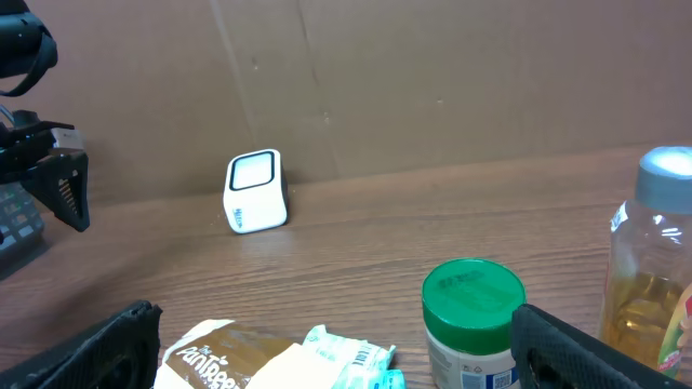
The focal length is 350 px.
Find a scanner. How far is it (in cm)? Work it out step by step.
Pixel: (256, 191)
Edges: (222, 197), (285, 185)
Apparent size = √((285 − 222)² + (197 − 185)²) = 64 px
Real size ≈ 9.4 cm
Depth = focal length × real size / apparent size = 350 × 9.4 / 64 = 51.4 cm
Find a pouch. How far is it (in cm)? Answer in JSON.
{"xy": [233, 362], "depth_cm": 23.9}
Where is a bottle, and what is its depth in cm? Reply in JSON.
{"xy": [654, 269], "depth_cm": 18.5}
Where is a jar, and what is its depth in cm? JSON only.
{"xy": [471, 323], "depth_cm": 20.2}
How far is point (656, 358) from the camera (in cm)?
20.6
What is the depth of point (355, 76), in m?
0.567
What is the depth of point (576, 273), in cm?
33.2
